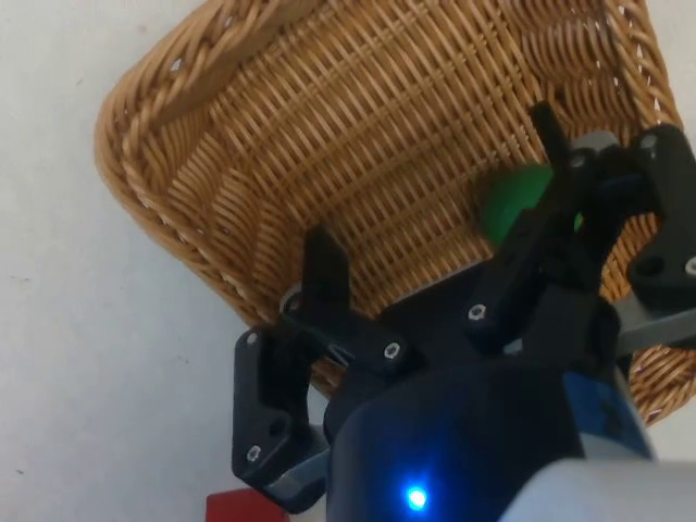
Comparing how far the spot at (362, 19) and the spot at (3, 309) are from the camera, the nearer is the spot at (362, 19).
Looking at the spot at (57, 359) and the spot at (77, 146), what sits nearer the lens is the spot at (77, 146).
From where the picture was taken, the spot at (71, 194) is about 305 millimetres away.
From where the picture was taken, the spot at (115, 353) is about 359 millimetres away.
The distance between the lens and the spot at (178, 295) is 344 millimetres.
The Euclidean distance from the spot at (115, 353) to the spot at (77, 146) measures 119 millimetres.
